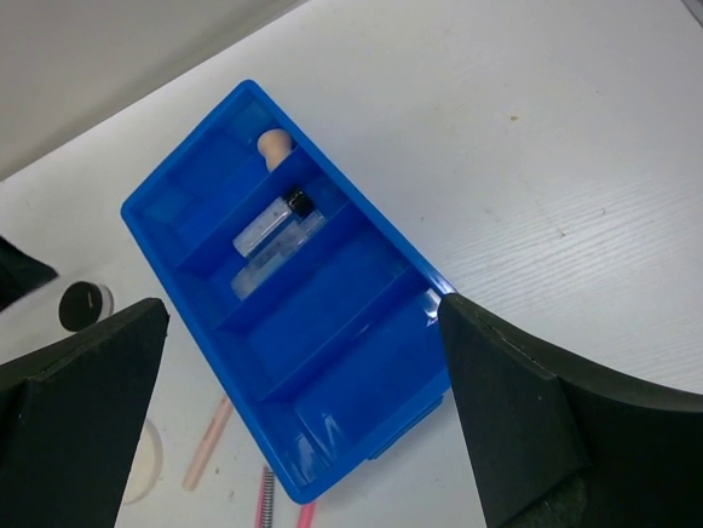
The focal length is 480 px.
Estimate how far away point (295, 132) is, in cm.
43.8
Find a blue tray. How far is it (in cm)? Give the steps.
Location: (328, 360)
Opposite edges: (212, 366), (375, 209)
Apparent span = sqrt((375 - 212)**2 + (366 - 209)**2) = 226 px
True span ~ 19.2 cm
Distance = focal length * true span / apparent span = 480 * 19.2 / 226 = 40.8 cm
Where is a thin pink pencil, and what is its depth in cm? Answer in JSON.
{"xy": [223, 412], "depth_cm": 48.7}
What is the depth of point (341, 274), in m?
0.471
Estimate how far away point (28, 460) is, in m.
0.082
